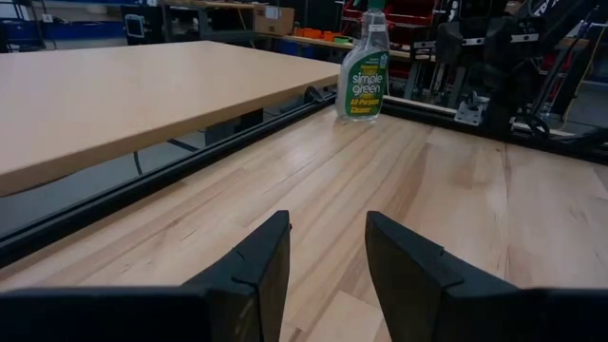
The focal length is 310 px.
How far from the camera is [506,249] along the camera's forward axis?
1.075 feet

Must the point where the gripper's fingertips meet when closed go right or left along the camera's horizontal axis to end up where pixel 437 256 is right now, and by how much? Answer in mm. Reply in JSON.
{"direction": "right", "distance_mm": 21}

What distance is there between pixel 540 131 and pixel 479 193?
327mm

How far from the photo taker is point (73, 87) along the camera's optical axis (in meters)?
0.579

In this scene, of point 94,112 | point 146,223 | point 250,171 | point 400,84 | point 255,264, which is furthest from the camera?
point 400,84

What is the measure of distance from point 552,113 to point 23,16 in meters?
5.293

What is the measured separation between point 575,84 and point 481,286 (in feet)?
14.832

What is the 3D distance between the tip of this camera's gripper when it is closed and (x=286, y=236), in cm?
2.6

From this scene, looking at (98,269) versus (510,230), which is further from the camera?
(510,230)

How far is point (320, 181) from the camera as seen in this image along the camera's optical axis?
424 mm

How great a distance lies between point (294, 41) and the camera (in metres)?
2.792

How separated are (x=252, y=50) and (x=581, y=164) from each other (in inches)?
40.33

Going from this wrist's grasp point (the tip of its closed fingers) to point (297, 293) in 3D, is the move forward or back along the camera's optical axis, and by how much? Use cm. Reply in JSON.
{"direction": "forward", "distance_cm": 14.8}

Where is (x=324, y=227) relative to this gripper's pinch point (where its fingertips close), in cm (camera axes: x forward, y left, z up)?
(22.8, -1.0, -3.9)

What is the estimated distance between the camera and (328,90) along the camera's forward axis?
0.855 m

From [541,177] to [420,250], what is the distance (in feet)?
1.782

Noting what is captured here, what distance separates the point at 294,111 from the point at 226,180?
28.6 cm

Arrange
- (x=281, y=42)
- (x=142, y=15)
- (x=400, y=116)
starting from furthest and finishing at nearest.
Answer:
(x=281, y=42) → (x=142, y=15) → (x=400, y=116)

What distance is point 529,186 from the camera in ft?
1.503

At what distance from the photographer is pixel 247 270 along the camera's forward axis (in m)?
0.065

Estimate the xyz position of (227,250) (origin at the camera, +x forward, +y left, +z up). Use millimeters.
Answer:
(295, 76, -73)

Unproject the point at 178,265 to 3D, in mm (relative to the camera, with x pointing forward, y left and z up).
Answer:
(274, 114, -81)

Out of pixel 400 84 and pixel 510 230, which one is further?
pixel 400 84

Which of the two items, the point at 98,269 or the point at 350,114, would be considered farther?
the point at 350,114

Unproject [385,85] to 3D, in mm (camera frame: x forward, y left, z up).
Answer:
(651, -167, 190)

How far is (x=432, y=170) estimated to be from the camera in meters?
0.482

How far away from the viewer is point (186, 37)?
2.654 meters
